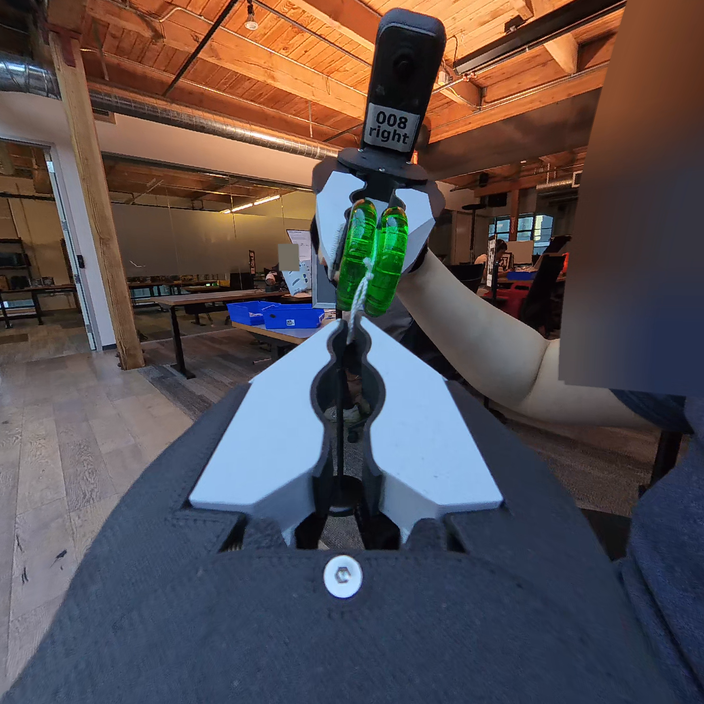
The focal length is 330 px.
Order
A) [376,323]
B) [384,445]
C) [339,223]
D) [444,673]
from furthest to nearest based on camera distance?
1. [376,323]
2. [339,223]
3. [384,445]
4. [444,673]

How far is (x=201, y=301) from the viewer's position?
9.484ft

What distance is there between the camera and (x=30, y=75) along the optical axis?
111.10 inches

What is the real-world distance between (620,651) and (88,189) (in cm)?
401.4

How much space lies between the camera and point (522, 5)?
2828mm

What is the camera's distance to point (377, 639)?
44 mm

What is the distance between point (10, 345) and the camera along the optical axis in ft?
15.910

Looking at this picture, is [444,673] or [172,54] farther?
[172,54]

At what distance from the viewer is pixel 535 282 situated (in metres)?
2.231

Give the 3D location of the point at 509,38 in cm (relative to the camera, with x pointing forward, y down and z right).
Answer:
(312.9, -304.1, 153.2)

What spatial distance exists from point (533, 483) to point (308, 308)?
160.7cm

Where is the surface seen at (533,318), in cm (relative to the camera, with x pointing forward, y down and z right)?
(240.7, -25.0, 134.1)

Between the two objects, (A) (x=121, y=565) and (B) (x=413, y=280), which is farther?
(B) (x=413, y=280)

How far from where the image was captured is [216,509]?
64mm

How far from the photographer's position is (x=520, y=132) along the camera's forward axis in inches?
178.86

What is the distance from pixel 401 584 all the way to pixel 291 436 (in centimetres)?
4.0

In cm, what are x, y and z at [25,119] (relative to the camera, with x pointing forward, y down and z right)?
(342.6, -245.6, -344.1)

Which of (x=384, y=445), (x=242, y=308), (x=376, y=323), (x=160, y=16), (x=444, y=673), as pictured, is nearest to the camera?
(x=444, y=673)

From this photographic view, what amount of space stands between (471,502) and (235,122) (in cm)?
511.0

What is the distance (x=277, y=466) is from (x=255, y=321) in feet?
5.926

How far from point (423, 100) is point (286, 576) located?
28.7cm

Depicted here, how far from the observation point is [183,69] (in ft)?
11.080

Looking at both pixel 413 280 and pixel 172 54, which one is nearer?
pixel 413 280
